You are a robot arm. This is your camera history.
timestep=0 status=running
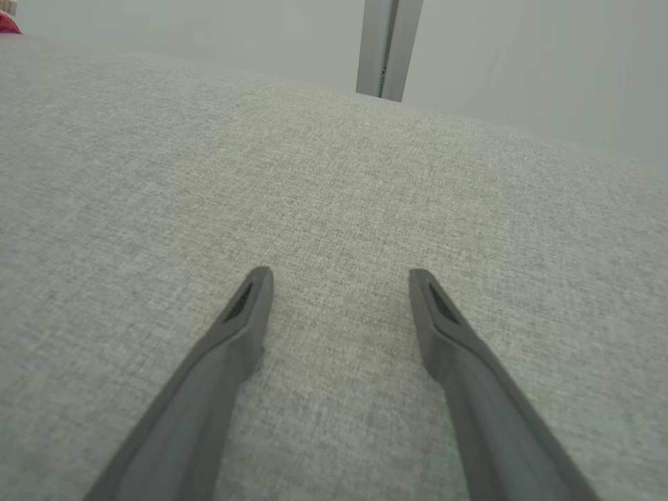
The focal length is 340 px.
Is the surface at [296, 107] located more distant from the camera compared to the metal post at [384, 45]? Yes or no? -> No.
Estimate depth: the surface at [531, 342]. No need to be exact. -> 10 cm.
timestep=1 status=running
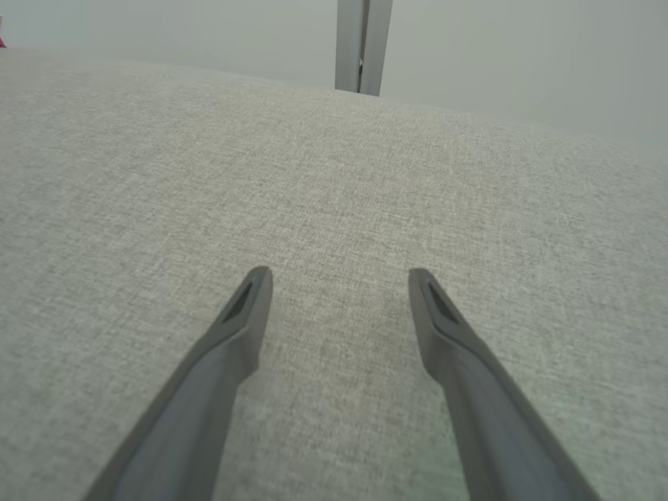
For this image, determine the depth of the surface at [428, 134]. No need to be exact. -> 21 cm.
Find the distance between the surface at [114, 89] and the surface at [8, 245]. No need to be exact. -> 16 cm.
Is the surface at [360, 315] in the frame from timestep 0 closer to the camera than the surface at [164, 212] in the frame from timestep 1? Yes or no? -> Yes.
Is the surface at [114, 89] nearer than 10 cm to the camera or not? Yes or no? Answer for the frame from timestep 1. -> No.
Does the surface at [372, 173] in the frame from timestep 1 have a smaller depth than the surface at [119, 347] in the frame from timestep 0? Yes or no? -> No.
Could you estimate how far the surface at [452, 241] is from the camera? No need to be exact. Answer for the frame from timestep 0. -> 13 cm.
